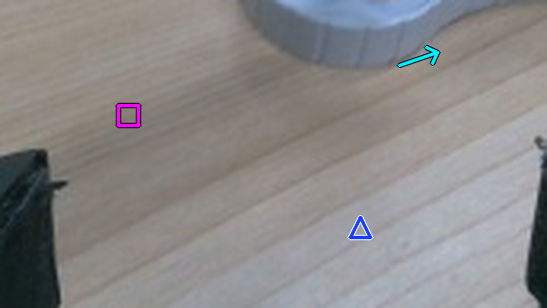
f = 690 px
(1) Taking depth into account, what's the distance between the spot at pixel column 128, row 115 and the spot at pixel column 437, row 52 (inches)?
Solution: 3.4 inches.
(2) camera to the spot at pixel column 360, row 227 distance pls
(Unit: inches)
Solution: 6.4 inches.
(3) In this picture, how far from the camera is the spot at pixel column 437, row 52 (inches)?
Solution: 7.6 inches.
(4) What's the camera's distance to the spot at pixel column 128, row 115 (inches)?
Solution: 6.8 inches.
